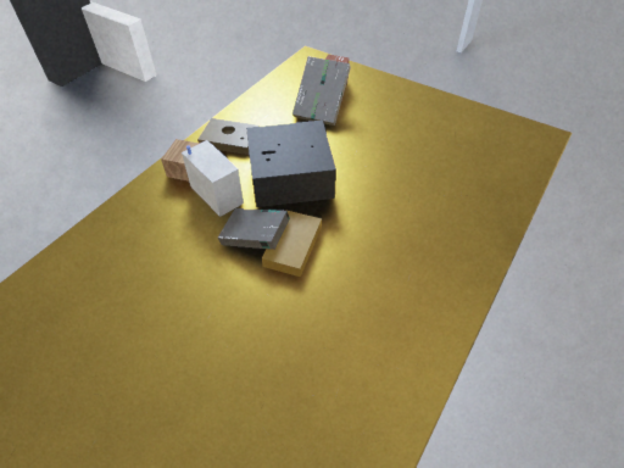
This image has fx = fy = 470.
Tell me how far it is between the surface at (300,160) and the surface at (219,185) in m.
0.121
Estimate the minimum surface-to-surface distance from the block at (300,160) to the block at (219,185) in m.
0.016
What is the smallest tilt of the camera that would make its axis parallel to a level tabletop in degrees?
50
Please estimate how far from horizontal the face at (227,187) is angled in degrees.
90
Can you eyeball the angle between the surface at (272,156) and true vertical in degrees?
86
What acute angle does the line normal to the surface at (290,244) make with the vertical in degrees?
0
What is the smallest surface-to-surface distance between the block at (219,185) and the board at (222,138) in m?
0.057
